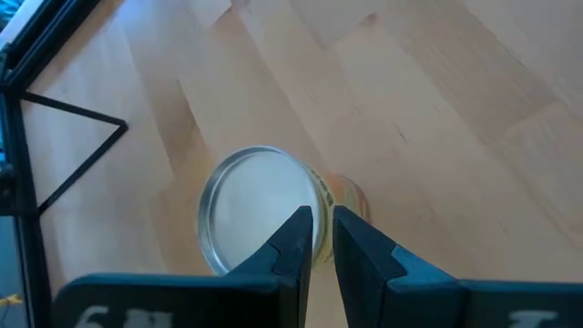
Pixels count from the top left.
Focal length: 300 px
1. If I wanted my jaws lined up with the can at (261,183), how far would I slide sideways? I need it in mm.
25 millimeters left
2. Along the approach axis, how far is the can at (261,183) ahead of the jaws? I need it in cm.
3.2 centimeters
